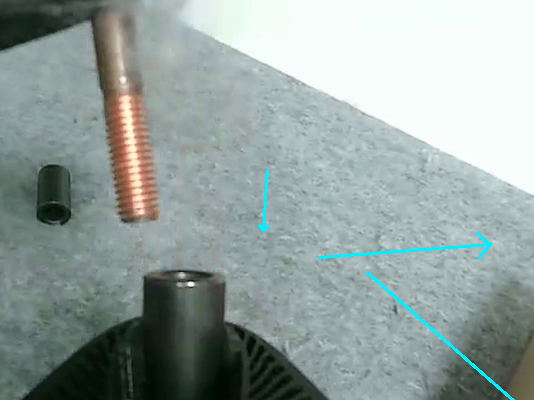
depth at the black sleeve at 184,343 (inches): 4.5
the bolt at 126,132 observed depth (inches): 4.4
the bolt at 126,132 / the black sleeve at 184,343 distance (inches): 1.9
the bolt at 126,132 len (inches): 1.8
